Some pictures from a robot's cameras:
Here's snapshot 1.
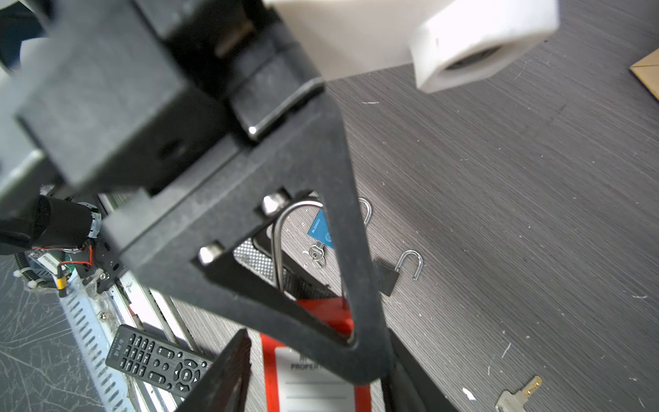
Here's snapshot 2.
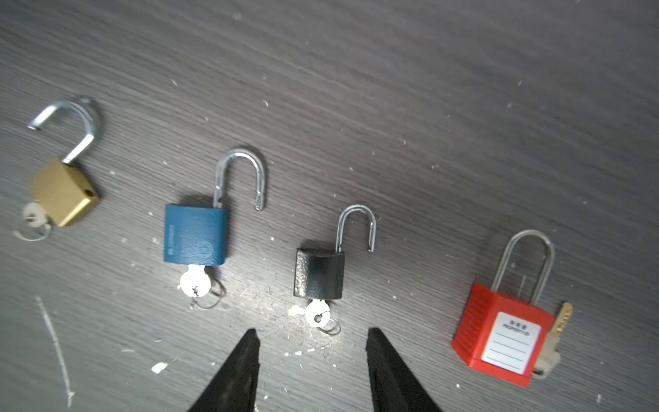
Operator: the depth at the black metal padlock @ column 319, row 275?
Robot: 14.5 cm
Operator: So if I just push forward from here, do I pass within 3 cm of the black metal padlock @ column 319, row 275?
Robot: Yes
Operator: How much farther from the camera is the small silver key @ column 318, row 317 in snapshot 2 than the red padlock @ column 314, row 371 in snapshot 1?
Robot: 8.0 cm
